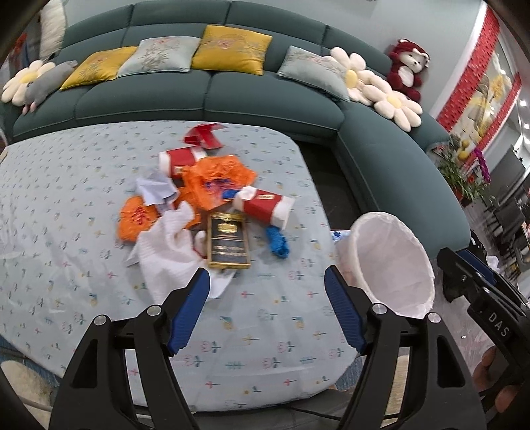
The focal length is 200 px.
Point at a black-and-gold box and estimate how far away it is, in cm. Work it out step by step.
Position in the image: (227, 229)
Edges: (207, 240), (247, 240)
Size in the image = 247 - 207 = 40 px
True size ≈ 5.6 cm
Distance = focal length × true size / size in the image = 200 × 5.6 / 40 = 28.0 cm
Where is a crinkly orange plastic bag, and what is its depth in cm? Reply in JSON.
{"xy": [212, 175], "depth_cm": 31.9}
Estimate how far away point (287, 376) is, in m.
0.199
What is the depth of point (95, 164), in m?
0.314
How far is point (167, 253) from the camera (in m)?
0.216
